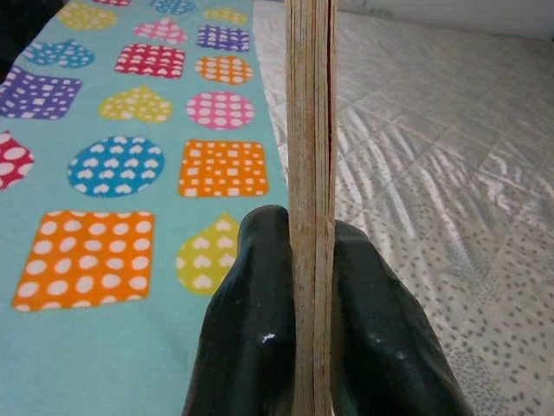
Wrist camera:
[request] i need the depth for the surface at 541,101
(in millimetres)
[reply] 968 millimetres
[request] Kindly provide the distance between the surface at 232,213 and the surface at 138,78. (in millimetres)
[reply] 399 millimetres
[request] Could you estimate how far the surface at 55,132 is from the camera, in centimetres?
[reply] 54.7 centimetres
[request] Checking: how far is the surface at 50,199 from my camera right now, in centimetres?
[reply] 45.3 centimetres
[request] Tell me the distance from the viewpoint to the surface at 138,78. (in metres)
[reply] 0.694 metres
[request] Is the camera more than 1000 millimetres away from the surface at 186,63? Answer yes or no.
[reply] no
